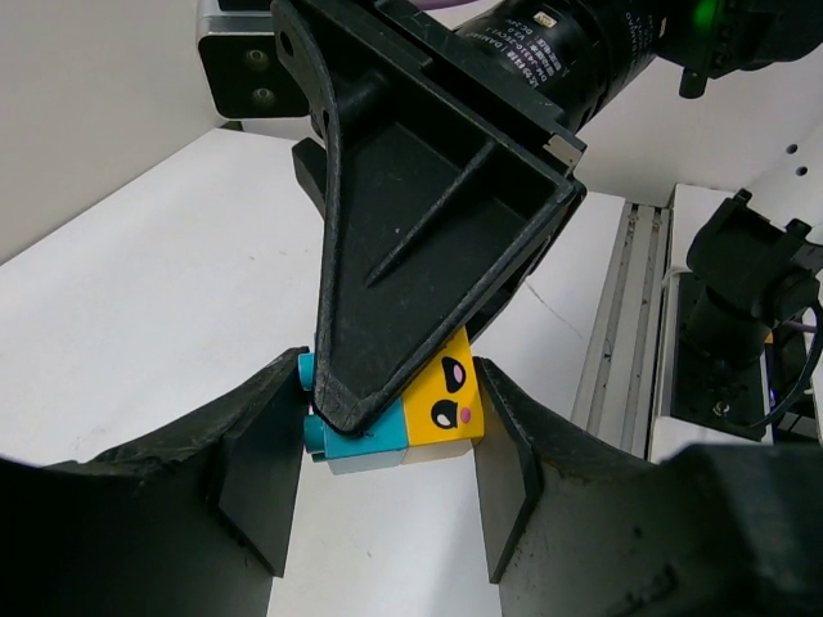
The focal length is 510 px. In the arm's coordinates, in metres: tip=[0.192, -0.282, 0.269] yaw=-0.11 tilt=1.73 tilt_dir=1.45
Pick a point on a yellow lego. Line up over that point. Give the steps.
Yellow lego: at (441, 401)
Going straight down, the gripper lands at: (391, 369)
Error right in the image ≈ 0.015 m
Error up in the image ≈ -0.023 m
Image right, in the arm's axes = (cos(yaw), sin(yaw)) = (cos(-0.11), sin(-0.11)) = (0.994, -0.110)
Image up, in the arm's axes = (-sin(yaw), cos(yaw)) = (0.110, 0.994)
Move = error right × image right + error up × image up = 0.015 × (0.994, -0.110) + (-0.023) × (0.110, 0.994) = (0.012, -0.025) m
Target = tip + move = (0.192, -0.282) + (0.012, -0.025) = (0.204, -0.307) m
Length of the move = √(0.012² + (-0.025)²) = 0.028 m
Lined up before moving (within 0.02 m)? 0.028 ≥ 0.02, so no
